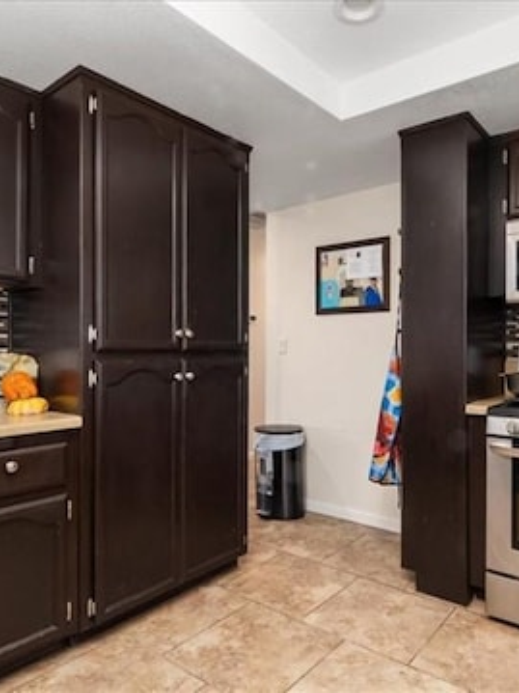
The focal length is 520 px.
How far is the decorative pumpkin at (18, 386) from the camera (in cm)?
205.9
